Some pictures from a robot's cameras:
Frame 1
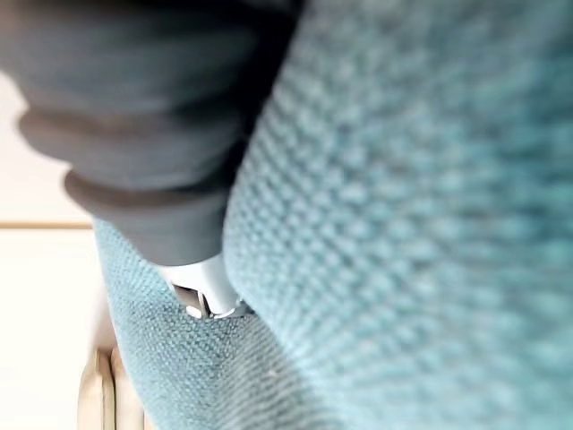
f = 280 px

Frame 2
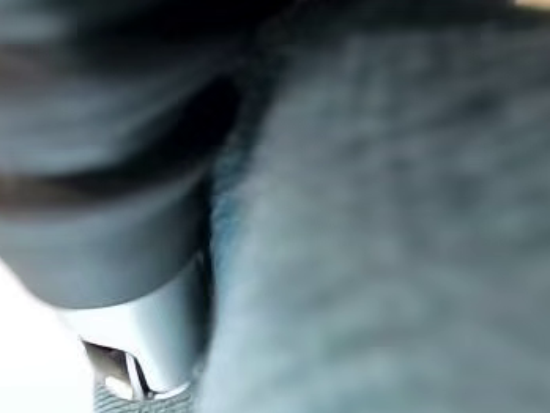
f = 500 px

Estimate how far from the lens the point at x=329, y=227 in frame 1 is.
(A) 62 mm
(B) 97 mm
A
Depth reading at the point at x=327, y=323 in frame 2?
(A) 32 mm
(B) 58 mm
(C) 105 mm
B
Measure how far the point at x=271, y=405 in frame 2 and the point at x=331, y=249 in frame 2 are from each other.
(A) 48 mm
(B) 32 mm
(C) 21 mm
C
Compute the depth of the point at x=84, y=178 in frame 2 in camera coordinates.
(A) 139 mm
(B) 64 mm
B
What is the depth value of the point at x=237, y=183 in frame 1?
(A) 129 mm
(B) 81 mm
B
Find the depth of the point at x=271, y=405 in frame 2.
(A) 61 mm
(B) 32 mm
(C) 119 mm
A
